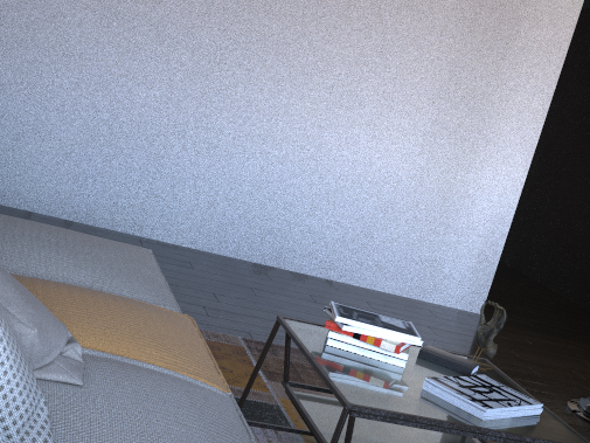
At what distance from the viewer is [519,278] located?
29.1 feet

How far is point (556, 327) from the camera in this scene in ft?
22.8

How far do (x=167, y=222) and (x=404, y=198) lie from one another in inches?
56.8

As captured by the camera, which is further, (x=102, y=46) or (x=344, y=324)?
(x=102, y=46)

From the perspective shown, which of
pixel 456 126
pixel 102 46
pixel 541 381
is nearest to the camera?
pixel 541 381

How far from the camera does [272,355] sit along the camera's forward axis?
4.28 m

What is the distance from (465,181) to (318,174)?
949 millimetres

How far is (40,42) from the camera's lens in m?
5.68

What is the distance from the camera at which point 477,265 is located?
6559mm

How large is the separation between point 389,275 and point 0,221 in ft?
11.0

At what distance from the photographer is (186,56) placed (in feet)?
19.3

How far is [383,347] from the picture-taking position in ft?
9.87

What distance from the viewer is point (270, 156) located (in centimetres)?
610

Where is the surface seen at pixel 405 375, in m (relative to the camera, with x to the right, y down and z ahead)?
(0.32, 0.45, 2.96)

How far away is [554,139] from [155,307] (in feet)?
22.7

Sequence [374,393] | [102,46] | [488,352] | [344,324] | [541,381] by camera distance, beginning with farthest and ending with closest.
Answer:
[102,46], [541,381], [488,352], [344,324], [374,393]

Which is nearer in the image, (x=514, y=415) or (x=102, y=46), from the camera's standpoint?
(x=514, y=415)

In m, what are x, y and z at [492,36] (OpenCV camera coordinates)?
(1.19, -1.11, 6.27)

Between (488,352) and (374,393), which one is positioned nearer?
(374,393)

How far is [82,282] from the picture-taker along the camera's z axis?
3.17m

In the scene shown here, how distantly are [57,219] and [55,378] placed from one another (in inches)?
152

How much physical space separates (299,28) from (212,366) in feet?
11.9

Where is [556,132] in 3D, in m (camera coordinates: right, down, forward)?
(2.37, -0.80, 9.31)
